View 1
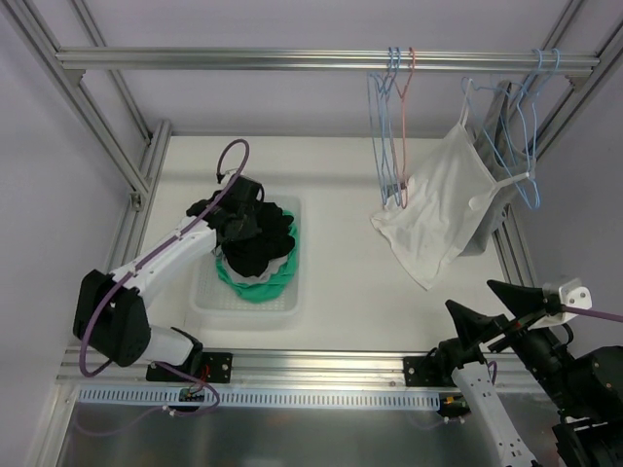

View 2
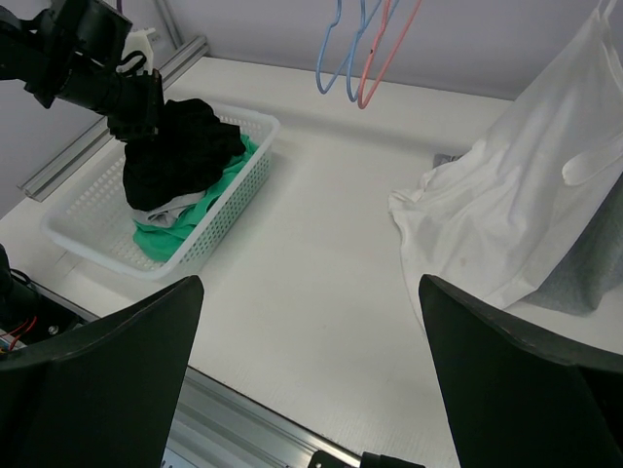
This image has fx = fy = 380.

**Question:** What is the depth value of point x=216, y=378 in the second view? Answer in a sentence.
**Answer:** The distance between the lens and point x=216, y=378 in the second view is 19.7 inches.

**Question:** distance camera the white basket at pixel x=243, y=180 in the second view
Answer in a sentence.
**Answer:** The distance between the lens and the white basket at pixel x=243, y=180 in the second view is 23.9 inches.

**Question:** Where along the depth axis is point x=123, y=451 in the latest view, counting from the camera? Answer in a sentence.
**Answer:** Point x=123, y=451 in the latest view lies at roughly 3.6 inches from the camera.

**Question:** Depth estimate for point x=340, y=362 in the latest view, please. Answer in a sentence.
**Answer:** The camera sees point x=340, y=362 in the latest view at a depth of 19.3 inches.

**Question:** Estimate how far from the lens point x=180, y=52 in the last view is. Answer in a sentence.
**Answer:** The distance from the camera to point x=180, y=52 in the last view is 39.2 inches.

